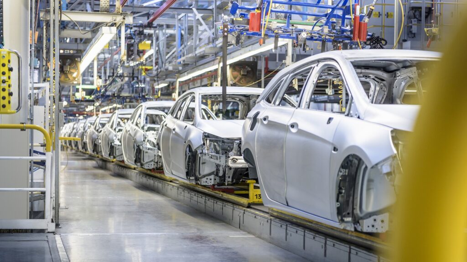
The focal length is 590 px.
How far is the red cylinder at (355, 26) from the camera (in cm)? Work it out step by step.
Edge pixels: (356, 15), (355, 41)
Real span ≈ 39.3 cm
Apparent span = √((356 - 355)² + (41 - 15)²) = 26 px
Depth = focal length × real span / apparent span = 590 × 39.3 / 26 = 891.8 cm
